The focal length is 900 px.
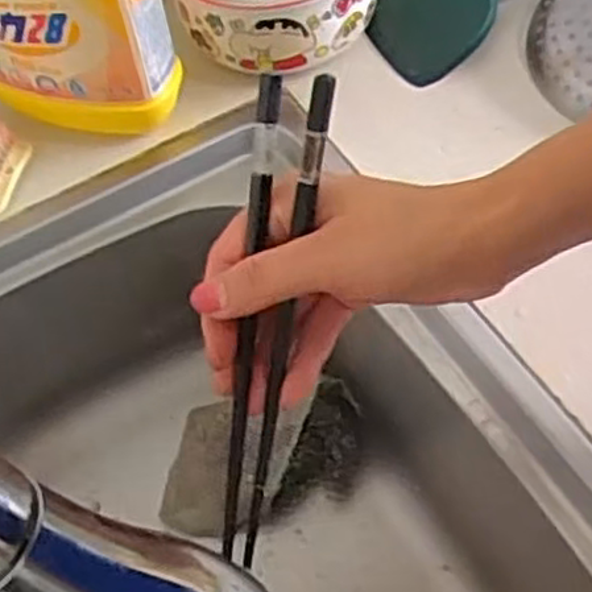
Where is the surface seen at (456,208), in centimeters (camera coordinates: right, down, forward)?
(5.8, -3.1, 32.5)

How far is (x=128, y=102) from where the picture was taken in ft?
1.864

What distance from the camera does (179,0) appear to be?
587 mm

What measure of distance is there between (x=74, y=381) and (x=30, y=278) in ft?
0.384

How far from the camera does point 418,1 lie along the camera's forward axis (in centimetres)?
65.3

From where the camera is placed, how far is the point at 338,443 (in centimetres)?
63.4

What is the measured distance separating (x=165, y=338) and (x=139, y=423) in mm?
72

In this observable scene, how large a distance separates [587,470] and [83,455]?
380mm

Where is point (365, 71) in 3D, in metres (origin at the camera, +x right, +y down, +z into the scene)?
(0.047, -0.151, 0.607)

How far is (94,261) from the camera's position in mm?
591

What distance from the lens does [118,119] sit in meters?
0.585

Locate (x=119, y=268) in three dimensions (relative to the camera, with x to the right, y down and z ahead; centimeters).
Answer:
(-12.0, -1.9, 60.6)

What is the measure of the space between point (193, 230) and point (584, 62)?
277mm

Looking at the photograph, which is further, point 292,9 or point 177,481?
point 177,481

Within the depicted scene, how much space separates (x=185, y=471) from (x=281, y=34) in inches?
12.26

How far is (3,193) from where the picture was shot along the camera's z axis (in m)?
0.582

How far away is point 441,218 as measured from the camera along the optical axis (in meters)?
0.323

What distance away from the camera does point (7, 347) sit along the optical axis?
60.6cm

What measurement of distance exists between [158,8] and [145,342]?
0.817 ft

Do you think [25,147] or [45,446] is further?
[45,446]
